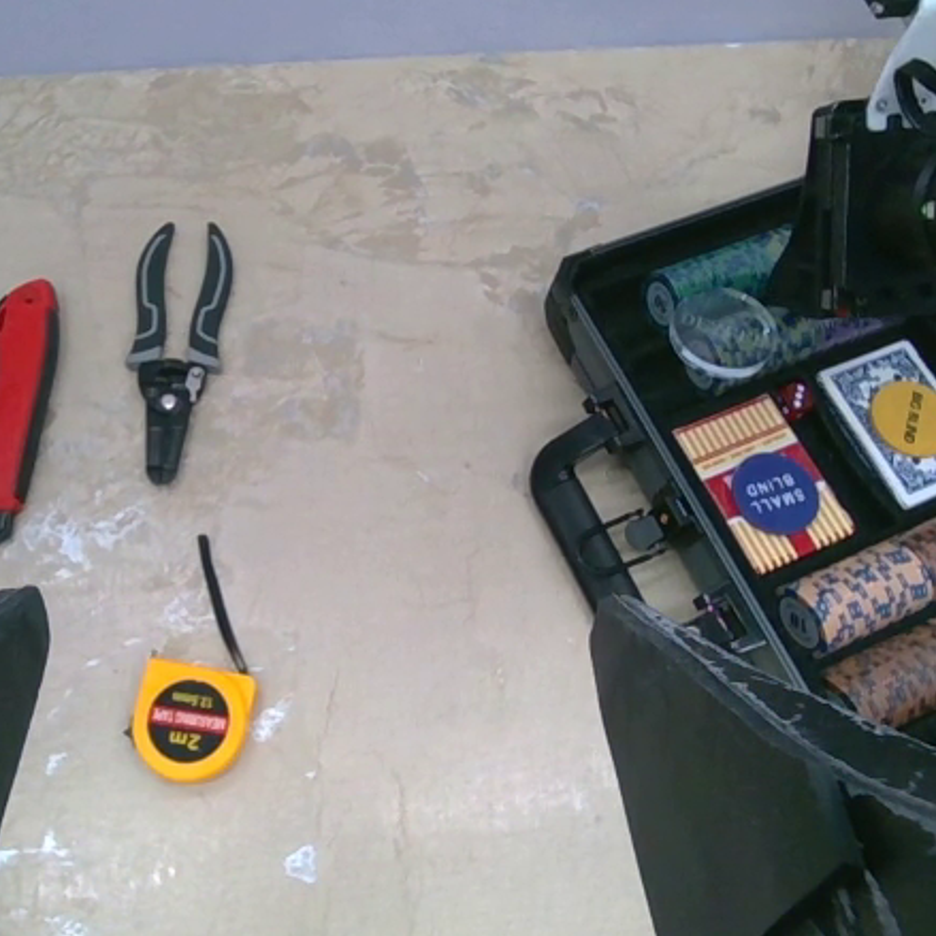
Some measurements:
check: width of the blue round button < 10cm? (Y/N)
Y
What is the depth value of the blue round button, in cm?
50.4cm
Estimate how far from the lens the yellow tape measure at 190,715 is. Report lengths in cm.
45.5cm
